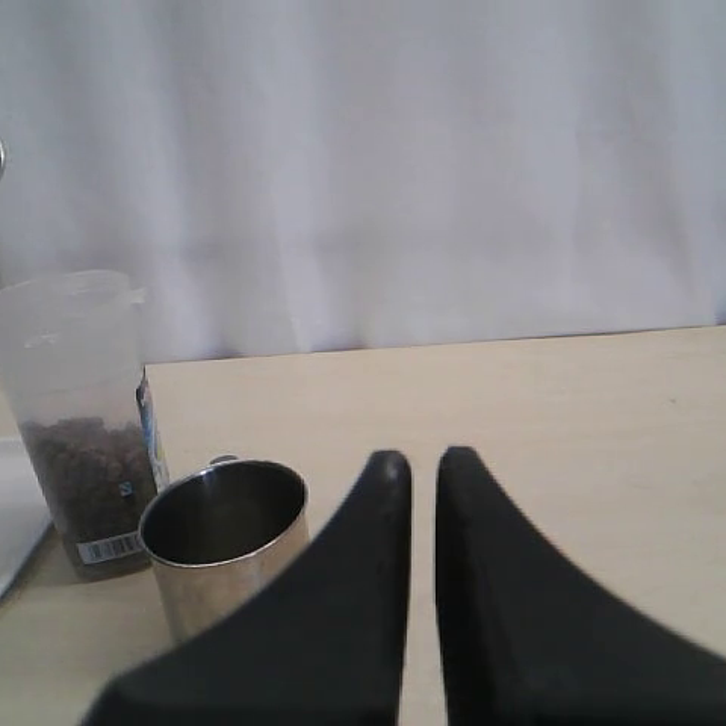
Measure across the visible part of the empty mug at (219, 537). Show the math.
True span ~ 8.3 cm
Edges: (156, 576), (306, 486)
Span in the image = sqrt((306 - 156)**2 + (576 - 486)**2) = 175 px
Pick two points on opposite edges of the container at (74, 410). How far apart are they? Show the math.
True span ~ 18.5 cm
Edges: (56, 273), (85, 579)
Span in the image = sqrt((85 - 56)**2 + (579 - 273)**2) = 307 px
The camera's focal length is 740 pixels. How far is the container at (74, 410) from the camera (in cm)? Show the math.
Depth = focal length * true span / span in the image = 740 * 18.5 / 307 = 44.6 cm
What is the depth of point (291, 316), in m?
0.720
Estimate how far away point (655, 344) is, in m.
0.699
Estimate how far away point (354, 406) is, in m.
0.634
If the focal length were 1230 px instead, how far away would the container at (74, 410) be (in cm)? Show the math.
Depth = focal length * true span / span in the image = 1230 * 18.5 / 307 = 74.1 cm
